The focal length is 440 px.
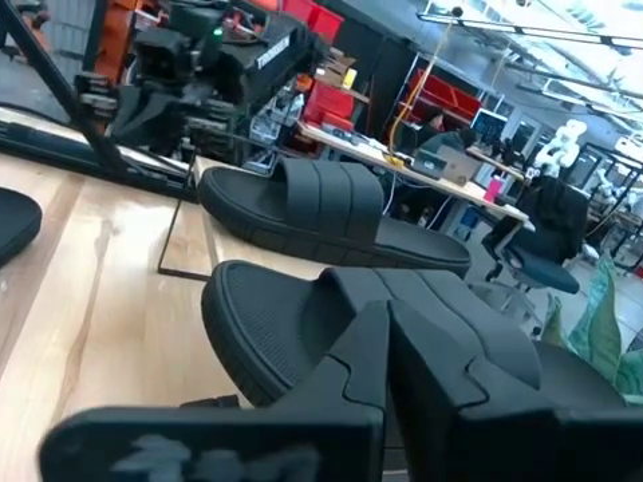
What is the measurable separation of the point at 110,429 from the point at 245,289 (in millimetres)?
173

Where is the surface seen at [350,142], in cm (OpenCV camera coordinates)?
(16.4, -55.0, 241.7)

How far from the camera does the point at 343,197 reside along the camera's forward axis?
1.094 ft

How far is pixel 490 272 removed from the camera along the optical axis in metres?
3.226

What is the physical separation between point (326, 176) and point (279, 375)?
0.644 ft

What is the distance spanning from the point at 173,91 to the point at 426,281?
392 millimetres

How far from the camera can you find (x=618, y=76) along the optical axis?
13.729 feet

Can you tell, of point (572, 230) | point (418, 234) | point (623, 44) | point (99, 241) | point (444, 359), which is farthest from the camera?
point (623, 44)

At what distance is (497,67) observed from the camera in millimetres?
4530

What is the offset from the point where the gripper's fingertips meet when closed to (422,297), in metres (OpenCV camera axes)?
(0.034, 0.009, 0.103)

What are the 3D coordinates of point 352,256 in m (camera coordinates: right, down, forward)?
(0.026, 0.012, 0.347)

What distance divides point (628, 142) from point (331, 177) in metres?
5.188

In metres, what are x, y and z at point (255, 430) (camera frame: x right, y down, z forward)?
(-0.005, 0.015, 0.034)

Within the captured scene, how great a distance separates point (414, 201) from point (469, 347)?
2.880 metres

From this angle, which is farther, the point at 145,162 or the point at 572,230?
the point at 572,230

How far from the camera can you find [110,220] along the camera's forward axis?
1.852ft

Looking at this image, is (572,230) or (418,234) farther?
(572,230)

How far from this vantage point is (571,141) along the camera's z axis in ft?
10.568

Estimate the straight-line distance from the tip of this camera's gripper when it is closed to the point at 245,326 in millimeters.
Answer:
94

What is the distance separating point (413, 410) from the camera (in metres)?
0.077

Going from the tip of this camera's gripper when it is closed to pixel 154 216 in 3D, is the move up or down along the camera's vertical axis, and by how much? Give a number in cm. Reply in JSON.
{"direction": "up", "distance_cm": 5.4}

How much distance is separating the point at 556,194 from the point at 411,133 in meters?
1.136

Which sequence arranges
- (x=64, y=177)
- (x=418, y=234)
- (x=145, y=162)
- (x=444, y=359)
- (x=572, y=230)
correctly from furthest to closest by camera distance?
(x=572, y=230) > (x=145, y=162) > (x=64, y=177) > (x=418, y=234) > (x=444, y=359)

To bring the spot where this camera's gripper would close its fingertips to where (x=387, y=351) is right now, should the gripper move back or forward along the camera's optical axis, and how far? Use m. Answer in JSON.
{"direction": "back", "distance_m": 0.030}

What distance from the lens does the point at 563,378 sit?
260mm

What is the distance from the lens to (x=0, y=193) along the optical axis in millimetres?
463

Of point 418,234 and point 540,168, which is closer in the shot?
point 418,234
